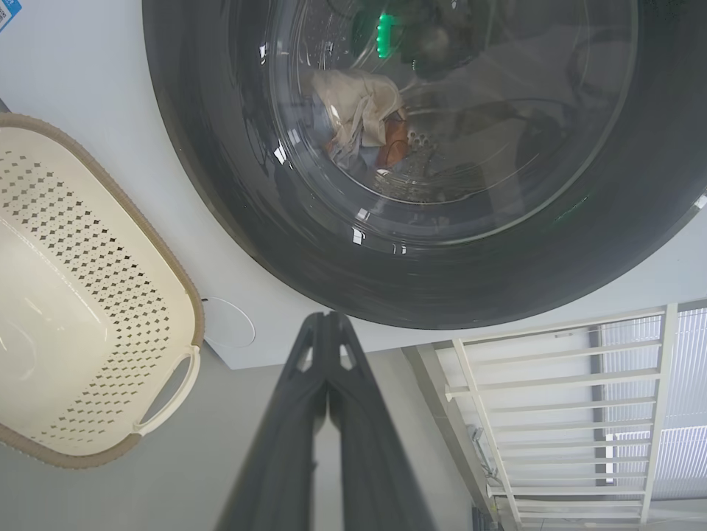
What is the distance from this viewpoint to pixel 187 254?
44.7 cm

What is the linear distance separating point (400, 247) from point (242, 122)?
7.85 inches

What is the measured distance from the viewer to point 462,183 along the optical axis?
406 mm

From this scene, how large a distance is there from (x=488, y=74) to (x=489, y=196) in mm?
122

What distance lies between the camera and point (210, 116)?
30.5cm

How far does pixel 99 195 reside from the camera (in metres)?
0.35

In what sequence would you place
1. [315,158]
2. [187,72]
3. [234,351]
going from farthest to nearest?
1. [234,351]
2. [315,158]
3. [187,72]

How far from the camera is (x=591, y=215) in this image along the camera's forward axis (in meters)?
0.33

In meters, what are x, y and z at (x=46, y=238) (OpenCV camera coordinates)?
(-0.344, -0.030, 0.379)

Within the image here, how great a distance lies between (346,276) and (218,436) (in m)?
0.37

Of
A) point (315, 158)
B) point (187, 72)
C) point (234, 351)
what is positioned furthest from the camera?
point (234, 351)

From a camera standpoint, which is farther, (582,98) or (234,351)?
(234,351)

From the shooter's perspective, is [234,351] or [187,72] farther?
[234,351]

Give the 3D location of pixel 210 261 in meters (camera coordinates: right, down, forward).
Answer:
(-0.179, -0.005, 0.448)

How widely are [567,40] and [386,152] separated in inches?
8.28

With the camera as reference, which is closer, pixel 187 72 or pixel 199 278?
pixel 187 72

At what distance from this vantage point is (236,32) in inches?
10.74

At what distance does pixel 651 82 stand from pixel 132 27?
430 millimetres

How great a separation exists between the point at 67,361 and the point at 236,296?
8.15 inches

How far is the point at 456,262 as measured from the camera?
374 mm

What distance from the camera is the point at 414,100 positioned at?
1.358 ft

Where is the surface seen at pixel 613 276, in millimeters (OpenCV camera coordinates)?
(244, 10, 340)

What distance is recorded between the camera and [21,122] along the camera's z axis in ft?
0.91
